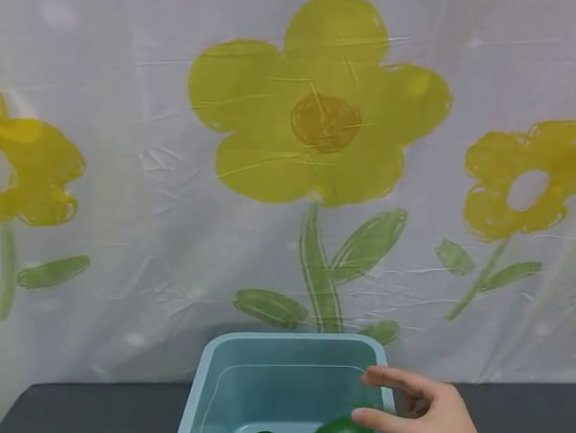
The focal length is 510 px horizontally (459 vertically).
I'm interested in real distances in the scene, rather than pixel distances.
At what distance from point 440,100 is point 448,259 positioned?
0.773 ft

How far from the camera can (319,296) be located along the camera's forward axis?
2.347ft

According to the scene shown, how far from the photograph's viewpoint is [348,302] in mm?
721

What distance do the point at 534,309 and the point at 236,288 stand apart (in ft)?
1.470

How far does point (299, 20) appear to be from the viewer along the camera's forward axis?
51.7 cm

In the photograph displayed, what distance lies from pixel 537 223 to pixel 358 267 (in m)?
0.249

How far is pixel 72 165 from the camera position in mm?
599

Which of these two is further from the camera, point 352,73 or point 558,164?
point 558,164

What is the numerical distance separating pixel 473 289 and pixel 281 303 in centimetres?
27.7

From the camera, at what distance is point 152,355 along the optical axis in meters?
0.780

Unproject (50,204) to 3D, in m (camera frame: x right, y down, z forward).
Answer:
(-0.269, -0.012, 0.628)

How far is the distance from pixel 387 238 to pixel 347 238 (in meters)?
0.055

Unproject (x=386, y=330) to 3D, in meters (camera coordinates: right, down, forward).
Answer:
(0.148, 0.190, 0.736)

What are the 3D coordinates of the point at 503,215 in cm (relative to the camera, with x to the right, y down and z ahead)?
(27.8, -0.3, 62.7)

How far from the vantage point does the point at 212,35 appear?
0.516 metres

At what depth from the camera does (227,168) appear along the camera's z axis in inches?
23.38

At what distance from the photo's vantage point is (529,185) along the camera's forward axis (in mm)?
598

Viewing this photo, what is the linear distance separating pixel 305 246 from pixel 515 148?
28.9 cm

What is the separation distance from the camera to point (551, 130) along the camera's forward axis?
56.9cm
